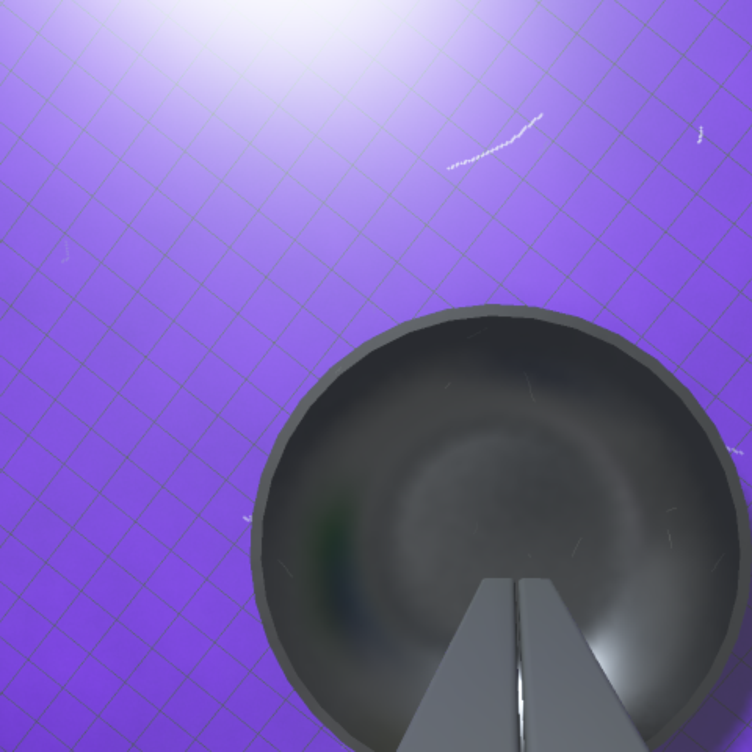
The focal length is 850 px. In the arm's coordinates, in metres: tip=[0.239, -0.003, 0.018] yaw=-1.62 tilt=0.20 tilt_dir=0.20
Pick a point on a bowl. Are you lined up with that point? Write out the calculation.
Bowl: pixel (497, 492)
Where the gripper would land: (524, 510)
Error right in the image ≈ -0.007 m
Error up in the image ≈ 0.005 m
Image right, in the arm's axes = (cos(yaw), sin(yaw)) = (cos(-1.62), sin(-1.62)) = (-0.049, -0.999)
Image up, in the arm's axes = (-sin(yaw), cos(yaw)) = (0.999, -0.049)
Move = error right × image right + error up × image up = -0.007 × (-0.049, -0.999) + 0.005 × (0.999, -0.049) = (0.005, 0.007) m
New position = tip + move = (0.239, -0.003) + (0.005, 0.007) = (0.244, 0.004) m
Length of the move = √(0.005² + 0.007²) = 0.009 m
Lined up (within 0.02 m)? 0.009 < 0.02, so yes
